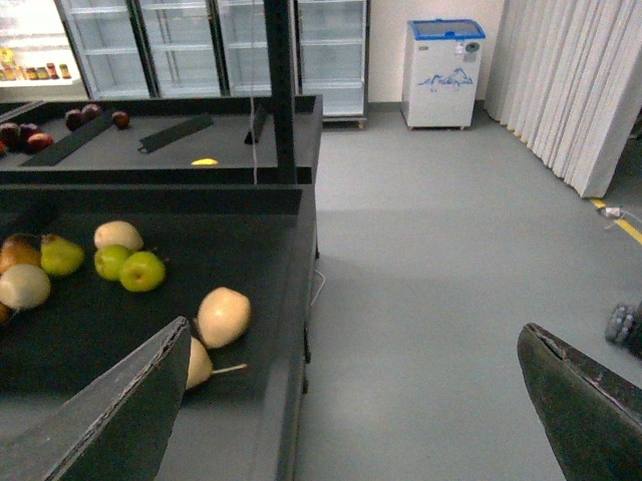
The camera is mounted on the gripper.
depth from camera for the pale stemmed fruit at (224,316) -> It's 608 millimeters away.
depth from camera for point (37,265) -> It's 750 millimeters away.
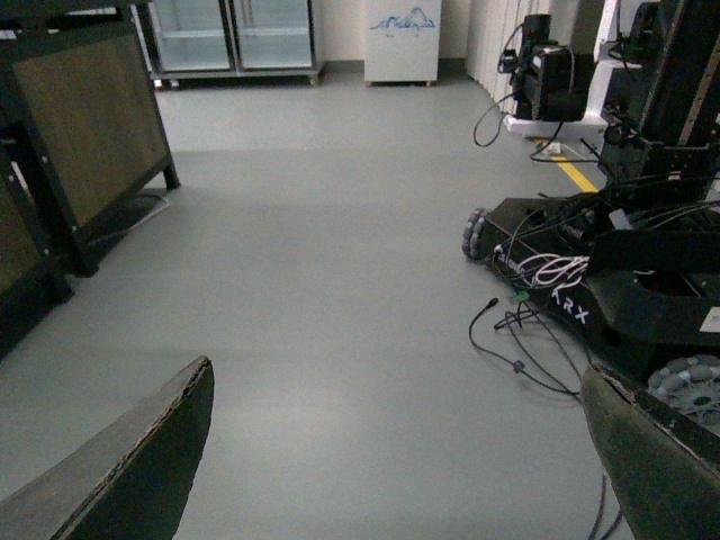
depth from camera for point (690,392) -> It's 725 millimeters away.
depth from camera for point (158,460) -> It's 76 millimeters away.
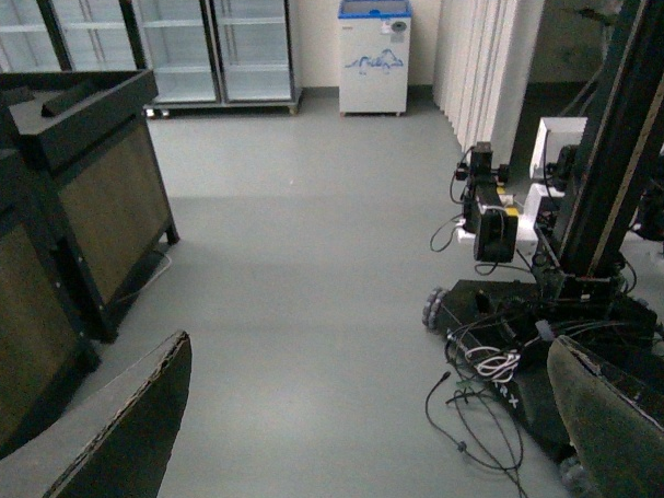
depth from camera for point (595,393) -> It's 84 millimeters away.
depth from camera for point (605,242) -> It's 917 millimeters away.
